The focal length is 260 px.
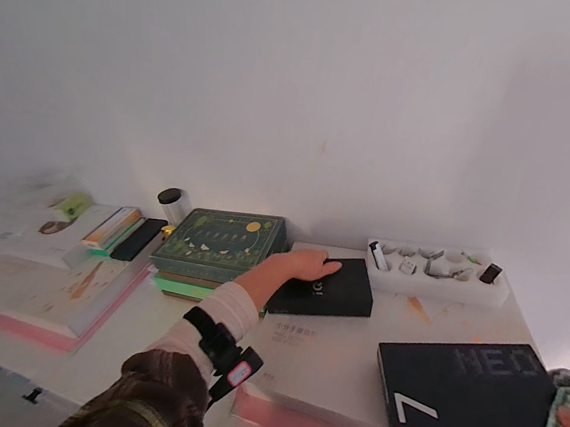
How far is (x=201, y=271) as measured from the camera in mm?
492

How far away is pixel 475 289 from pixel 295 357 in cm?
33.3

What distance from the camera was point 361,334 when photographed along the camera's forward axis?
432mm

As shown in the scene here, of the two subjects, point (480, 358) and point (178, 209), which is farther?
point (178, 209)

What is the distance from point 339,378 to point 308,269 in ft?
0.58

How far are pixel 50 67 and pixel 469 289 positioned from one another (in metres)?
0.91

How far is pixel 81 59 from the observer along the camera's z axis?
0.64 metres

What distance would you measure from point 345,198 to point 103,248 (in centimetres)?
59.6

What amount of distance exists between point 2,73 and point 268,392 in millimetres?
648

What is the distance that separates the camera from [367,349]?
42.1cm

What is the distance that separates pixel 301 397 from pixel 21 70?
2.371 ft

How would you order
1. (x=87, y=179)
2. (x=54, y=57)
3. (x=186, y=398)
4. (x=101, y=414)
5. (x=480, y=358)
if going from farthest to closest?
(x=87, y=179) → (x=54, y=57) → (x=480, y=358) → (x=186, y=398) → (x=101, y=414)

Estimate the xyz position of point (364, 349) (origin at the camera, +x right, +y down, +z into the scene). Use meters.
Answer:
(0.130, 0.222, 0.422)

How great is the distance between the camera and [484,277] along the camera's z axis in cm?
44.5

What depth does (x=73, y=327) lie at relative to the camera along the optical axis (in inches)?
20.64

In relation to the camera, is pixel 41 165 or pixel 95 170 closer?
pixel 41 165

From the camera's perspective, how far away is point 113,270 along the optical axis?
60.8 centimetres

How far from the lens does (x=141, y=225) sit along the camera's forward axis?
0.72 m

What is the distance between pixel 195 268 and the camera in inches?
19.41

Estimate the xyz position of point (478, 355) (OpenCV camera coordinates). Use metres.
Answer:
(0.244, 0.179, 0.325)

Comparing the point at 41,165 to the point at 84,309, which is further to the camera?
the point at 41,165

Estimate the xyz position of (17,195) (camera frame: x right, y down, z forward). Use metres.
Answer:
(-0.636, -0.043, 0.615)

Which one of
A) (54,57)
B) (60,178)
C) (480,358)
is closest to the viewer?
(480,358)
